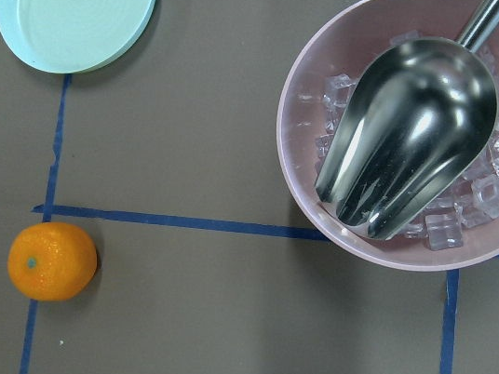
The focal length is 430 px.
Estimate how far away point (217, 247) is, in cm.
41.1
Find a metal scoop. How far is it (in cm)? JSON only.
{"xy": [418, 120], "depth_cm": 30.5}
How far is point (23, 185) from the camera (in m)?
0.455
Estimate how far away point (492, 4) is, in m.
0.279
